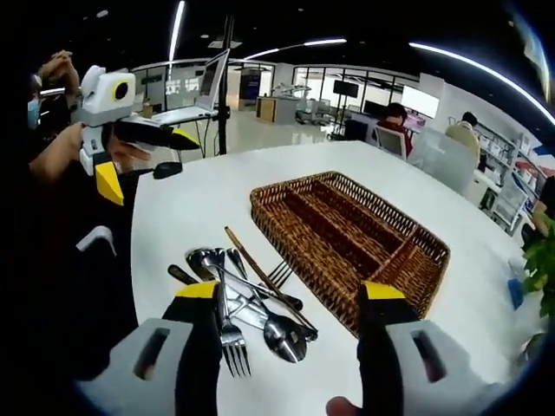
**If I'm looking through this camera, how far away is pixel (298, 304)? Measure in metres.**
~0.22 m

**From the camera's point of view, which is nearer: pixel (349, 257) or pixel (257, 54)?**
pixel (349, 257)

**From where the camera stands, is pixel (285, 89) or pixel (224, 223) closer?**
pixel (224, 223)

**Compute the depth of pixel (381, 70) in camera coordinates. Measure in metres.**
~3.71 m

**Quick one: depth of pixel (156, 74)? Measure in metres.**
~3.47 m

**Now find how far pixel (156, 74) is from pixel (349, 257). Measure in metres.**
~6.57 m

